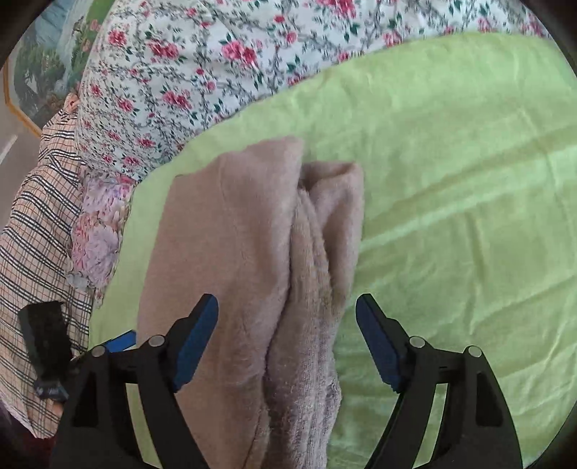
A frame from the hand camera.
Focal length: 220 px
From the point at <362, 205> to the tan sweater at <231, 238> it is 9.4 centimetres.
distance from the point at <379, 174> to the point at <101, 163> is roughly 72.3 centimetres
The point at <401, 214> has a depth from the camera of 13.5 centimetres.
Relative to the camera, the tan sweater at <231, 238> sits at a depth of 14.8 centimetres.
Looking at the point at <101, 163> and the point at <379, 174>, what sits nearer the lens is the point at <379, 174>.
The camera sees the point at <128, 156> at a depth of 42.7 centimetres.
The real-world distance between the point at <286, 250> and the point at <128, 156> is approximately 54.1 centimetres.
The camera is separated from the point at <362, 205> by 15.1 centimetres.
